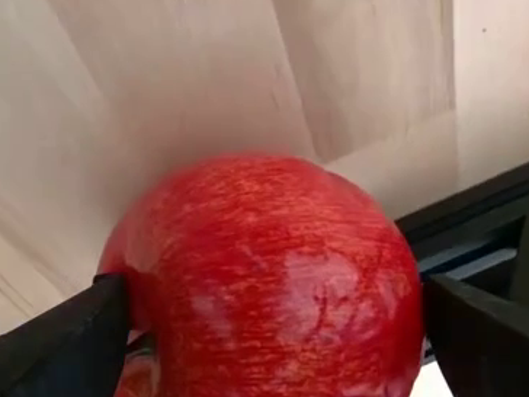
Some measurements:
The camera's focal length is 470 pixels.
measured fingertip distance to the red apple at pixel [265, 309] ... 2.4 cm.
